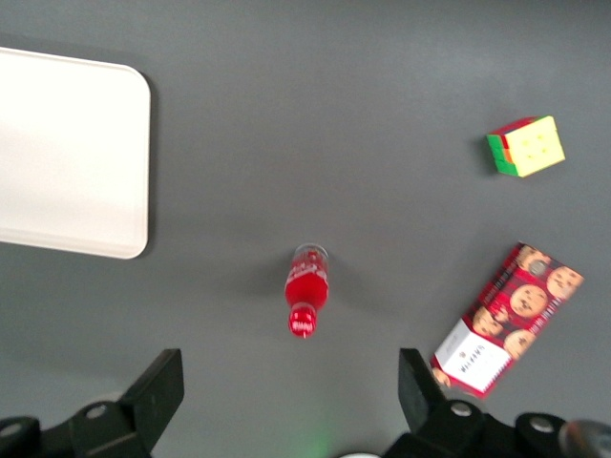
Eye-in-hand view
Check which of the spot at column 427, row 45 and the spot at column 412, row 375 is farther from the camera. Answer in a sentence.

My answer is the spot at column 427, row 45.

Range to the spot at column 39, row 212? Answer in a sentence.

That's 53.1 centimeters.

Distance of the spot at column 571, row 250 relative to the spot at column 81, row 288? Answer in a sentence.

That's roughly 73.9 centimeters.

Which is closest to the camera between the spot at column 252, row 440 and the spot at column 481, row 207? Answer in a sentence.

Pretty sure it's the spot at column 481, row 207.

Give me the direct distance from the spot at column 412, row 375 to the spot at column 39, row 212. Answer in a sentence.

It comes to 60.1 centimeters.

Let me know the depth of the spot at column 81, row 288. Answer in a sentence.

It's about 56.3 centimeters away.

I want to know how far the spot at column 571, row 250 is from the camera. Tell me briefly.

Approximately 53.4 centimeters.

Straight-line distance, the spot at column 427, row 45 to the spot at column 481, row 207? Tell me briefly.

23.1 centimeters or so.

